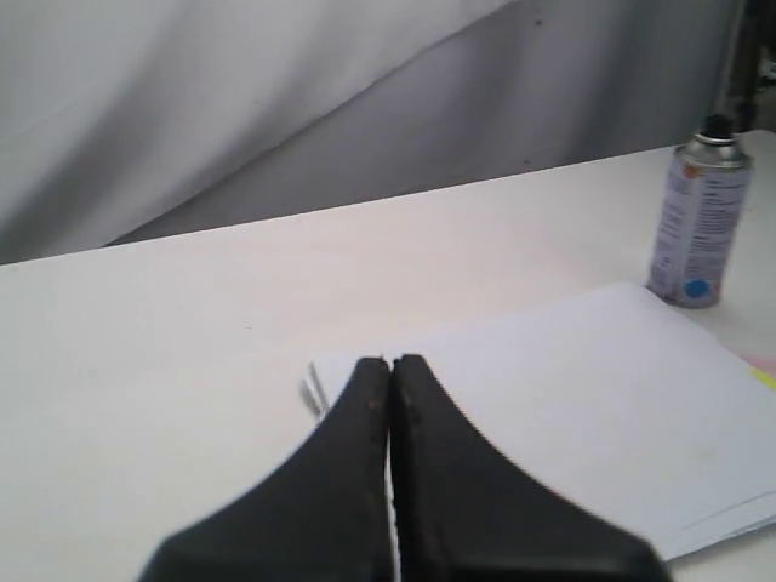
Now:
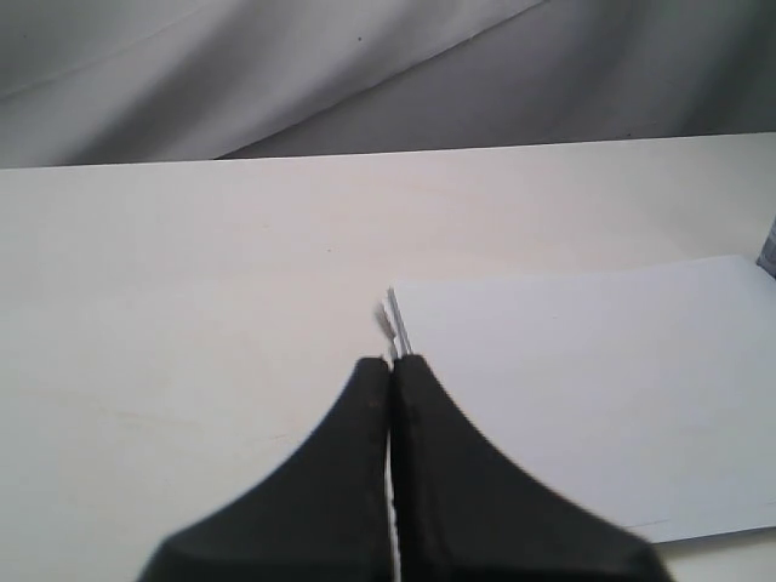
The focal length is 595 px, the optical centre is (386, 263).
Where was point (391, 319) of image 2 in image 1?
[315, 395]
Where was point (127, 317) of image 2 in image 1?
[38, 440]
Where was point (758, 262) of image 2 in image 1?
[647, 286]
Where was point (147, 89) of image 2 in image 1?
[39, 176]
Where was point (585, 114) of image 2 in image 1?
[482, 148]
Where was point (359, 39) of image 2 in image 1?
[255, 103]
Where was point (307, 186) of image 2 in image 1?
[217, 263]
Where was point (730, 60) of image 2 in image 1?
[604, 83]
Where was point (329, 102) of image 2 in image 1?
[233, 166]
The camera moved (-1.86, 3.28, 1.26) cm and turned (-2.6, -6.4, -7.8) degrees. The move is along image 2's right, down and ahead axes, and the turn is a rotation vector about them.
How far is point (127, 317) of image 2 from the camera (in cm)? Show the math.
Match in image 1: (38, 440)
Lens distortion: small
Without the rotation = (38, 440) rotated by (2.6, 6.4, 7.8) degrees = (108, 361)
Parallax in y = 361 - 317 = 44 px
Pixels from centre = 361 - 263 = 98 px
Depth = (focal length · move down - pixels from centre · move ahead) / parallax = (595 · 3.28 - 98 · 1.26) / 44 = (1951.6 - 123.48) / 44 = 1828.12 / 44 = 41.5 cm
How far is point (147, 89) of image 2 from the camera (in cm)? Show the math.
Match in image 1: (39, 176)
Lens distortion: small
Without the rotation = (39, 176) rotated by (2.6, 6.4, 7.8) degrees = (136, 114)
Parallax in y = 114 - 89 = 25 px
Pixels from centre = 114 - 263 = -149 px
Depth = (focal length · move down - pixels from centre · move ahead) / parallax = (595 · 3.28 - (-149) · 1.26) / 25 = (1951.6 - (-187.74)) / 25 = 2139.34 / 25 = 85.6 cm
